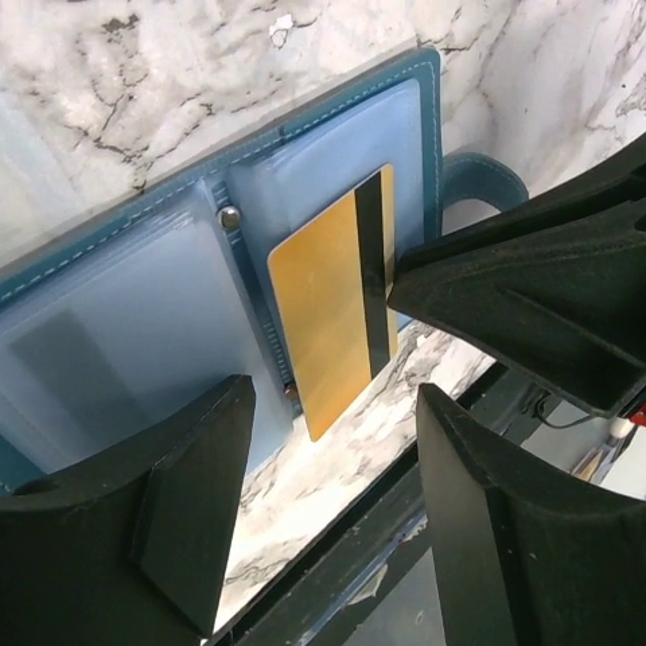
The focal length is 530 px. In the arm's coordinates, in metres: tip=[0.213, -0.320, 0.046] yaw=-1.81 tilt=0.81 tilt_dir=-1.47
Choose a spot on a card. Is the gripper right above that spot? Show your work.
Card: pixel (331, 269)
Going straight down, the gripper lands at: (290, 367)
Offset right in the image: about 0.018 m
Offset up in the image: about 0.026 m
Image right, in the arm's axes = (cos(yaw), sin(yaw)) = (cos(-1.81), sin(-1.81)) = (-0.237, -0.972)
Image up, in the arm's axes = (-sin(yaw), cos(yaw)) = (0.972, -0.237)
Move = offset right * image right + offset up * image up = 0.018 * (-0.237, -0.972) + 0.026 * (0.972, -0.237) = (0.021, -0.024) m
Goal = tip + move = (0.213, -0.320) + (0.021, -0.024) = (0.234, -0.344) m
Distance to move = sqrt(0.021^2 + (-0.024)^2) = 0.032 m
Lined up (within 0.02 m)? 0.032 >= 0.02, so no
